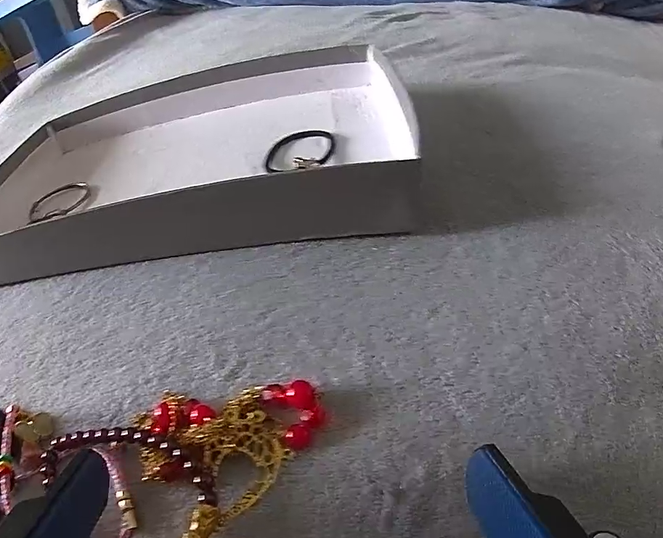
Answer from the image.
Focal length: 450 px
In the comparison between the spot at (306,270) and the spot at (38,117), the closer to the camera is the spot at (306,270).
The image puts the spot at (56,5) at a depth of 58.7in.
The depth of the spot at (585,254) is 7.0in.
The camera is separated from the spot at (210,513) by 4.3in.
The camera sees the spot at (139,531) at a depth of 4.3in.
The spot at (87,444) lies at roughly 5.2in from the camera.
The Euclidean distance from the spot at (306,270) to the spot at (87,444) measures 4.4in.
